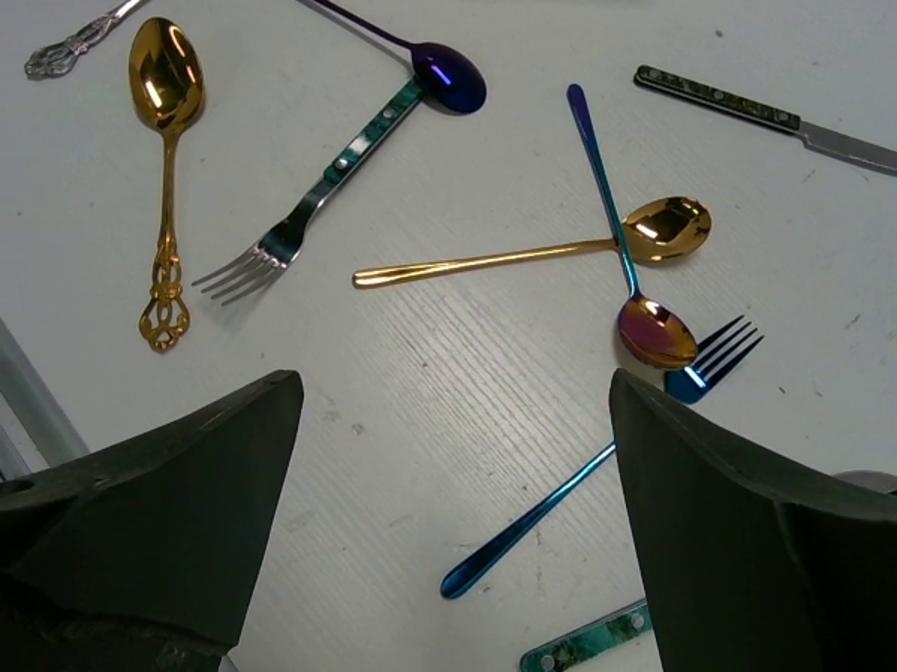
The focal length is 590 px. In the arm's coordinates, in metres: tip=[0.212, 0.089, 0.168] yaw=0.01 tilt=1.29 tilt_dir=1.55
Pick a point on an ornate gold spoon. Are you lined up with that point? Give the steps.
Ornate gold spoon: pixel (165, 65)
Going straight down, the gripper lands at: (438, 476)
Gap right in the image ≈ -0.171 m
Gap up in the image ≈ 0.230 m
Image right, in the arm's axes = (cos(yaw), sin(yaw)) = (cos(0.01), sin(0.01)) = (1.000, 0.010)
Image up, in the arm's axes = (-sin(yaw), cos(yaw)) = (-0.010, 1.000)
Move = gap right × image right + gap up × image up = -0.171 × (1.000, 0.010) + 0.230 × (-0.010, 1.000) = (-0.173, 0.228) m
Target = tip + move = (0.212, 0.089) + (-0.173, 0.228) = (0.039, 0.317) m
Length of the move = √((-0.173)² + 0.228²) = 0.286 m
Lined up (within 0.02 m)? 0.286 ≥ 0.02, so no
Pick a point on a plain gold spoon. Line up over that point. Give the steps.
Plain gold spoon: pixel (667, 229)
Going straight down, the gripper lands at: (438, 476)
Gap right in the image ≈ 0.125 m
Gap up in the image ≈ 0.138 m
Image right, in the arm's axes = (cos(yaw), sin(yaw)) = (cos(0.01), sin(0.01)) = (1.000, 0.010)
Image up, in the arm's axes = (-sin(yaw), cos(yaw)) = (-0.010, 1.000)
Move = gap right × image right + gap up × image up = 0.125 × (1.000, 0.010) + 0.138 × (-0.010, 1.000) = (0.124, 0.139) m
Target = tip + move = (0.212, 0.089) + (0.124, 0.139) = (0.336, 0.228) m
Length of the move = √(0.124² + 0.139²) = 0.186 m
Lined up before moving (within 0.02 m)? 0.186 ≥ 0.02, so no
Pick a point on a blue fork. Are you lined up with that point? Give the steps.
Blue fork: pixel (686, 383)
Going straight down, the gripper lands at: (438, 476)
Gap right in the image ≈ 0.133 m
Gap up in the image ≈ 0.051 m
Image right, in the arm's axes = (cos(yaw), sin(yaw)) = (cos(0.01), sin(0.01)) = (1.000, 0.010)
Image up, in the arm's axes = (-sin(yaw), cos(yaw)) = (-0.010, 1.000)
Move = gap right × image right + gap up × image up = 0.133 × (1.000, 0.010) + 0.051 × (-0.010, 1.000) = (0.132, 0.052) m
Target = tip + move = (0.212, 0.089) + (0.132, 0.052) = (0.344, 0.141) m
Length of the move = √(0.132² + 0.052²) = 0.142 m
Lined up (within 0.02 m)? 0.142 ≥ 0.02, so no
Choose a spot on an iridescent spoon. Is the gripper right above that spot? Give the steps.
Iridescent spoon: pixel (447, 74)
Going straight down, the gripper lands at: (438, 476)
Gap right in the image ≈ -0.004 m
Gap up in the image ≈ 0.248 m
Image right, in the arm's axes = (cos(yaw), sin(yaw)) = (cos(0.01), sin(0.01)) = (1.000, 0.010)
Image up, in the arm's axes = (-sin(yaw), cos(yaw)) = (-0.010, 1.000)
Move = gap right × image right + gap up × image up = -0.004 × (1.000, 0.010) + 0.248 × (-0.010, 1.000) = (-0.006, 0.248) m
Target = tip + move = (0.212, 0.089) + (-0.006, 0.248) = (0.206, 0.337) m
Length of the move = √((-0.006)² + 0.248²) = 0.248 m
Lined up (within 0.02 m)? 0.248 ≥ 0.02, so no
